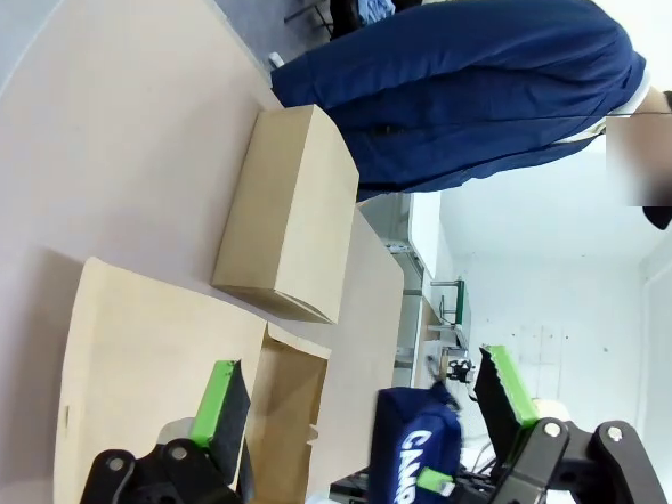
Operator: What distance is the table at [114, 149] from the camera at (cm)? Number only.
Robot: 32.3
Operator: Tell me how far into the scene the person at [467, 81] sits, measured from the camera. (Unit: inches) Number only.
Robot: 24.2
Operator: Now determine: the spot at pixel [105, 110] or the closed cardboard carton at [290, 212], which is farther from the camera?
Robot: closed cardboard carton at [290, 212]
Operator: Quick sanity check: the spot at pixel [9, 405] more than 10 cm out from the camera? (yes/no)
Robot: Yes.
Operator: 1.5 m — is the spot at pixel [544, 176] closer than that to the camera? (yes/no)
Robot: No.
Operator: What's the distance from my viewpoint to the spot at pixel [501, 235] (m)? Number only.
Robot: 3.153
